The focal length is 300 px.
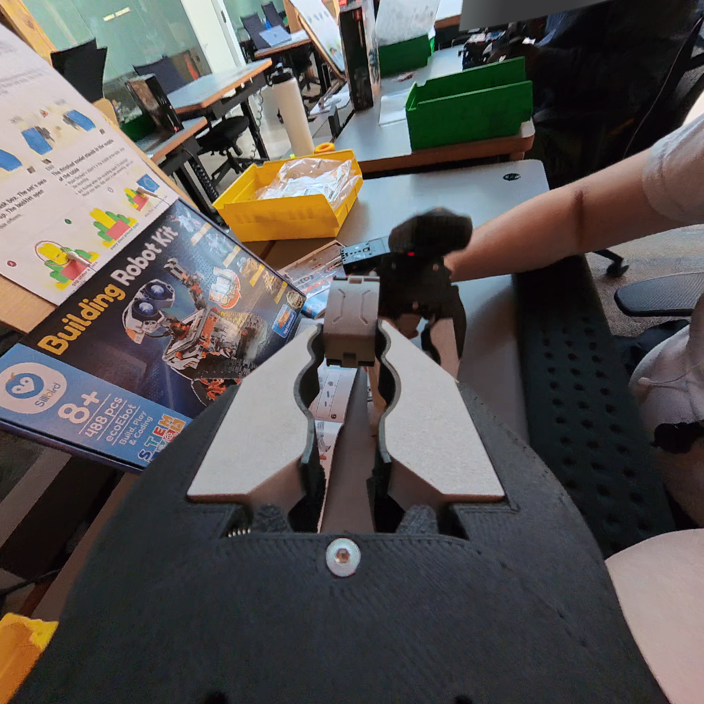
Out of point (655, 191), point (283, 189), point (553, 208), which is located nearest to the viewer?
point (655, 191)

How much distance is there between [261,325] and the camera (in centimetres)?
42.4

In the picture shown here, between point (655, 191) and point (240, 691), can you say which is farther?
point (655, 191)

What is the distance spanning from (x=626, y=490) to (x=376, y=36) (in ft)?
5.90

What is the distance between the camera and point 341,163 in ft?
2.29

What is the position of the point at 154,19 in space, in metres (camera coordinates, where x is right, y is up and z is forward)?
(-2.733, 4.604, 4.096)

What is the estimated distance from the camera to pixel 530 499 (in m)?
0.06

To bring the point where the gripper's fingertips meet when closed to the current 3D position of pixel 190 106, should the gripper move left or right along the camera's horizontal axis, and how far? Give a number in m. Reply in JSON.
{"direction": "left", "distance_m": 1.061}

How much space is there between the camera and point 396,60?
4.448ft

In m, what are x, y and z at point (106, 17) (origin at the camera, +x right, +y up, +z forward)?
(-2.966, 4.036, 3.563)

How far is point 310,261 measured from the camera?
62.0cm

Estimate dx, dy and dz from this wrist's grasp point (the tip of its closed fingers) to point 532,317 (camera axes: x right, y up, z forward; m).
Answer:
(0.242, 0.031, 0.241)

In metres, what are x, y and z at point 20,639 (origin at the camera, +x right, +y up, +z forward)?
(-0.263, -0.228, 0.234)

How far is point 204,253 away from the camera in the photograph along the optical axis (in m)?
0.40

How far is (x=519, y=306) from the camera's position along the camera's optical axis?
1.369 ft

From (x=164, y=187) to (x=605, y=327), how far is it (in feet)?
2.24

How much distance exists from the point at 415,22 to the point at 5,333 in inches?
119.67

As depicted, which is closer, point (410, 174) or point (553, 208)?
point (553, 208)

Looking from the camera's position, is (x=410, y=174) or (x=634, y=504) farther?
(x=410, y=174)

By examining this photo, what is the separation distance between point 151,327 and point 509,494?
37.7 centimetres

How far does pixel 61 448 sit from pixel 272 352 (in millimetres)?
234

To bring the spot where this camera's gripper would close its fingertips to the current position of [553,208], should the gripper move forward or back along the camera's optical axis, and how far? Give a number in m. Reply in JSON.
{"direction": "forward", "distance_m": 0.220}

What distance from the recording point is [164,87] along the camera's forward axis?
99.54 inches

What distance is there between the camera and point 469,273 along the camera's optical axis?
15.78 inches

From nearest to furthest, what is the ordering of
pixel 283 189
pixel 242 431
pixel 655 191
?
pixel 242 431, pixel 655 191, pixel 283 189

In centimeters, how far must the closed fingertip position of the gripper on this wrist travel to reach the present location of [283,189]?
67.2

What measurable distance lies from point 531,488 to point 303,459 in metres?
0.05
